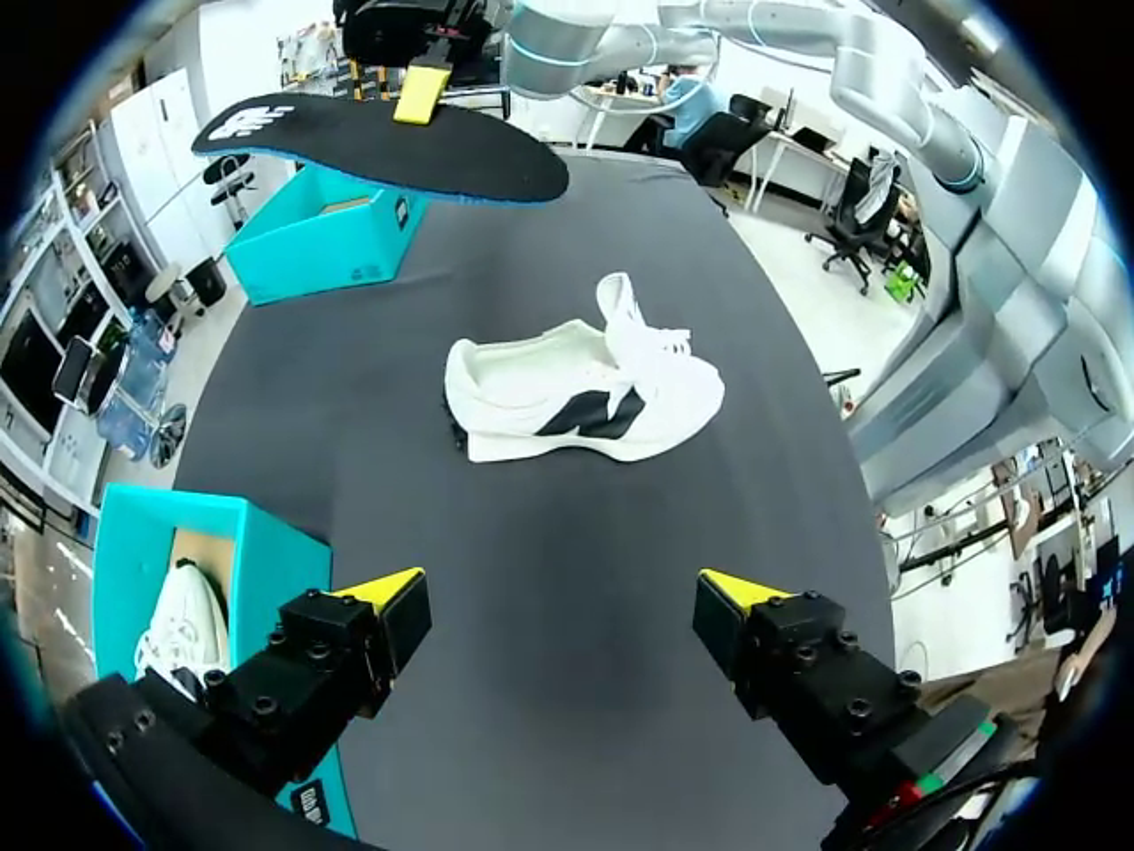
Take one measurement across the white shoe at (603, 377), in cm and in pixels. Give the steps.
Actual size: about 24.0 cm
Endpoints: (466, 437), (687, 341)
Size in pixels = sqrt((687 - 466)^2 + (437 - 341)^2) = 241 px
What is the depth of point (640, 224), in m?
0.63
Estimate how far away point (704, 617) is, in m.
0.10
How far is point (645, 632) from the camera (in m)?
0.30
